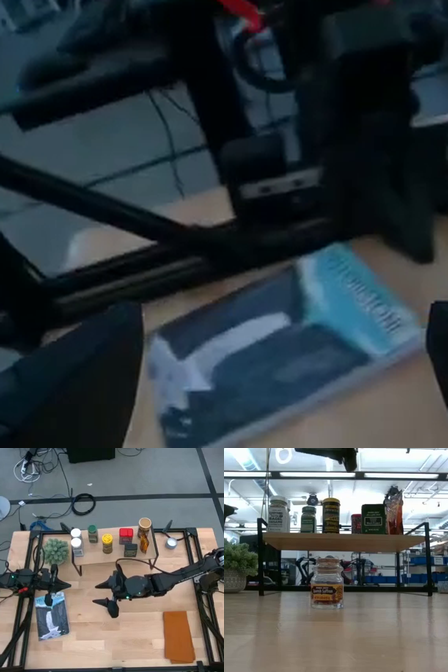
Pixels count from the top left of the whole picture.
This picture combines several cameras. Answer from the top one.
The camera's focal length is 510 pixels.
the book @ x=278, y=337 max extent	21.6 cm
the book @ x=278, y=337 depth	43.7 cm
